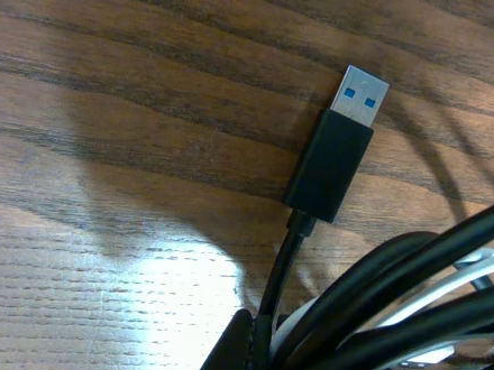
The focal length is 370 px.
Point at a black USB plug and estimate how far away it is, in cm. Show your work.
Position in the image: (330, 160)
Edge pixels: (305, 213), (369, 74)
Size in pixels = √((369 - 305)² + (213 - 74)²) = 153 px
True size ≈ 4.1 cm
Depth = focal length × true size / size in pixels = 370 × 4.1 / 153 = 9.9 cm
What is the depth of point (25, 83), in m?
0.083
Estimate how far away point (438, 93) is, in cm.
10.4
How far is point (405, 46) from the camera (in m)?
0.097
